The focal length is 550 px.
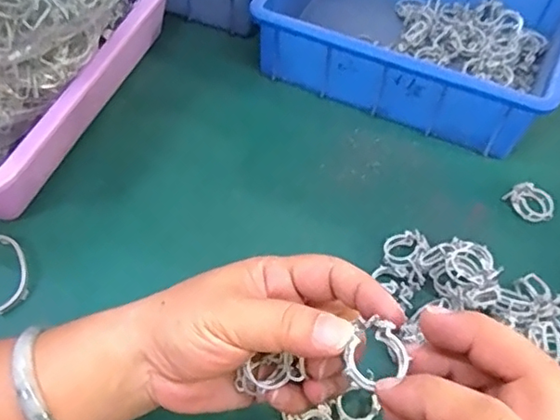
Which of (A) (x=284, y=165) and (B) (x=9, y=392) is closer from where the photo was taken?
(B) (x=9, y=392)

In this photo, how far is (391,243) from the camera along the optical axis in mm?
406

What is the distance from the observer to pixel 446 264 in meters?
0.376

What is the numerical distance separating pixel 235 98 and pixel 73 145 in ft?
0.471

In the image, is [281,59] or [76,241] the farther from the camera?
[281,59]

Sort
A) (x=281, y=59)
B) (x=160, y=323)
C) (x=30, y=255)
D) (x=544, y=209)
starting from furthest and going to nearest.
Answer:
(x=281, y=59)
(x=544, y=209)
(x=30, y=255)
(x=160, y=323)

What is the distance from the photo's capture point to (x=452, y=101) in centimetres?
43.7

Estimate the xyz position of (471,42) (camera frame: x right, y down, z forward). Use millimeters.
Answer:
(166, -147, 507)

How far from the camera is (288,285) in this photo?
10.43 inches

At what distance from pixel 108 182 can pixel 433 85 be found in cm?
26.2

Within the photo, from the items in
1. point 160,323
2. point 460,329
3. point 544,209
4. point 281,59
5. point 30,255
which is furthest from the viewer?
point 281,59

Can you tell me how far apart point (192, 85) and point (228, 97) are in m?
0.036

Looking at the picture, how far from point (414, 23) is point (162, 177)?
271 millimetres

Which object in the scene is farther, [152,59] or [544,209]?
[152,59]

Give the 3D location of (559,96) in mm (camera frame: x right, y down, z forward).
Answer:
(190, -78, 402)

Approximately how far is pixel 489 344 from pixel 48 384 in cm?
19.3

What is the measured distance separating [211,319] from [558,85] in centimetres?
31.1

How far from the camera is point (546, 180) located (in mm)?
449

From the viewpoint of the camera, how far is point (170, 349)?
0.790 feet

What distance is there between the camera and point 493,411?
188 millimetres

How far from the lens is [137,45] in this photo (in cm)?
47.0

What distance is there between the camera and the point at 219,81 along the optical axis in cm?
49.3

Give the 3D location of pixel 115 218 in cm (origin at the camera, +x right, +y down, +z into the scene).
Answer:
(-12.6, 0.7, 41.2)
